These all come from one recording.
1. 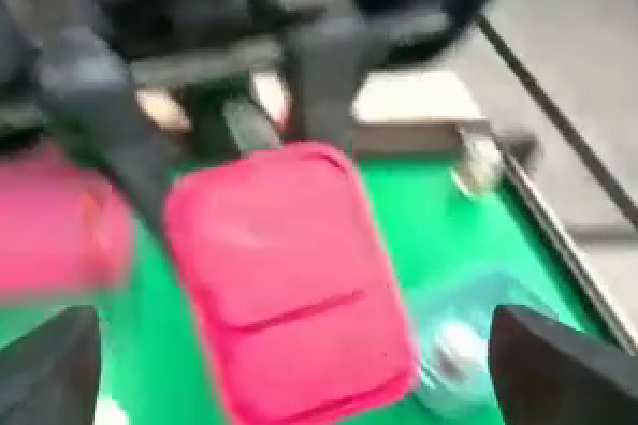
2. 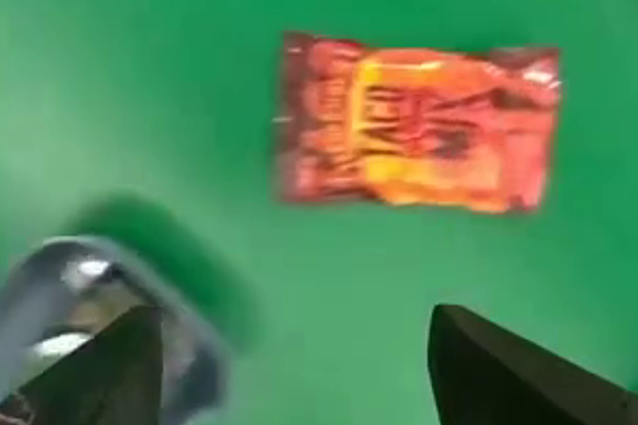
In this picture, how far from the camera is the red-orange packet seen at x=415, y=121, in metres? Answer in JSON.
{"value_m": 0.318}
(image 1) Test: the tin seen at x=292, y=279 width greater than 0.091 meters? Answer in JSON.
{"value": false}
